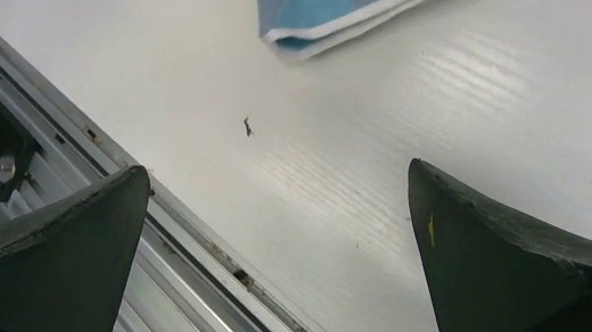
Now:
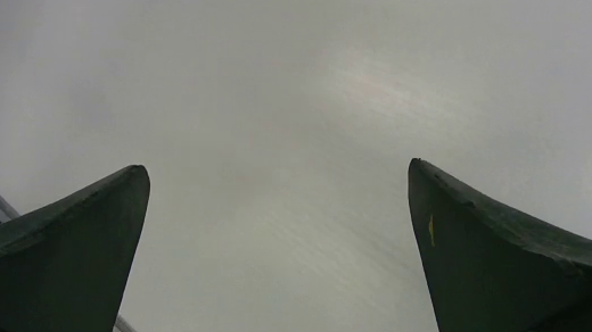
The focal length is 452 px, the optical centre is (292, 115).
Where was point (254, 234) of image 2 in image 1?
[235, 16]
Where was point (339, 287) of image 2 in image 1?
[318, 53]
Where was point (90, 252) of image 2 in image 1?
on the gripper
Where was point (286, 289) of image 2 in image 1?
[263, 66]
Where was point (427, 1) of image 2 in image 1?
out of view
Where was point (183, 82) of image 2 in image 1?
out of view
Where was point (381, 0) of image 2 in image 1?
out of view
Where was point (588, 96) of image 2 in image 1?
out of view
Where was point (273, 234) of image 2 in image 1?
[254, 12]
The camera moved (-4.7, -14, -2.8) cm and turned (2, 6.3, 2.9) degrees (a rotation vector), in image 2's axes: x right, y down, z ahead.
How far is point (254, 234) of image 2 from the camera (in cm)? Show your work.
In image 1: (235, 16)
Lens distortion: small
Without the rotation = (235, 16) rotated by (-2, -6.3, -2.9) degrees = (180, 35)
Disparity in y = 35 - 234 = -199 px
Pixels from centre = 35 - 115 = -80 px
Depth = (focal length * move down - pixels from centre * move ahead) / disparity = (452 * (-14) - (-80) * (-2.8)) / (-199) = (-6328 - 224) / (-199) = -6552 / (-199) = 32.9 cm
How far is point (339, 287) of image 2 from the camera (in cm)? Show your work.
In image 1: (318, 53)
Lens distortion: small
Without the rotation = (318, 53) rotated by (-2, -6.3, -2.9) degrees = (266, 69)
Disparity in y = 69 - 287 = -218 px
Pixels from centre = 69 - 115 = -46 px
Depth = (focal length * move down - pixels from centre * move ahead) / disparity = (452 * (-14) - (-46) * (-2.8)) / (-218) = (-6328 - 128.8) / (-218) = -6456.8 / (-218) = 29.6 cm
